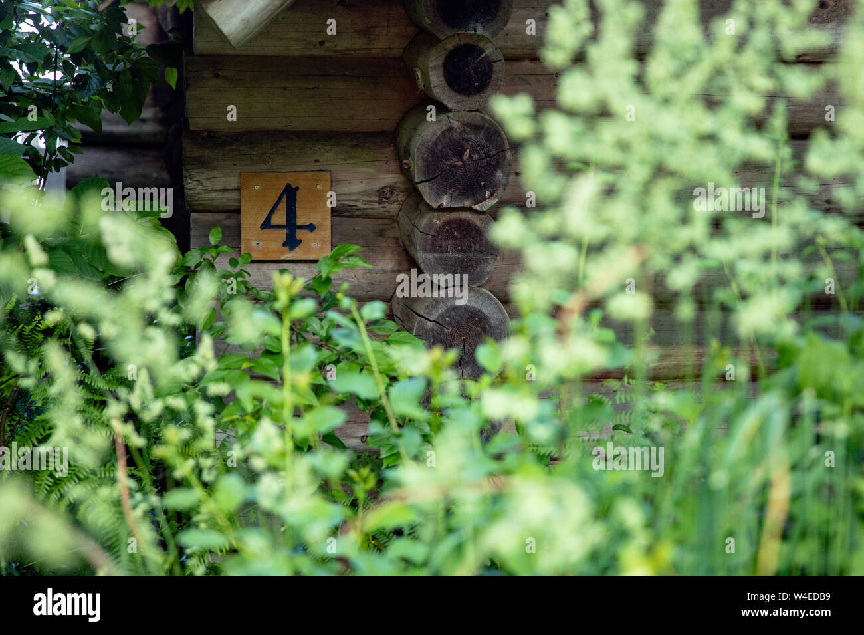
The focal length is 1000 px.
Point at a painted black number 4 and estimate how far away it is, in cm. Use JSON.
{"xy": [288, 218], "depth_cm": 198.4}
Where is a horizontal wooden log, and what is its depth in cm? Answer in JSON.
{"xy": [398, 260], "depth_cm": 203.2}
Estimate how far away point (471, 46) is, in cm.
173.6
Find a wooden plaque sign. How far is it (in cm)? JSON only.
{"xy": [285, 215], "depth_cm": 198.6}
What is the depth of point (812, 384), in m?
1.046
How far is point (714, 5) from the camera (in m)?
2.051
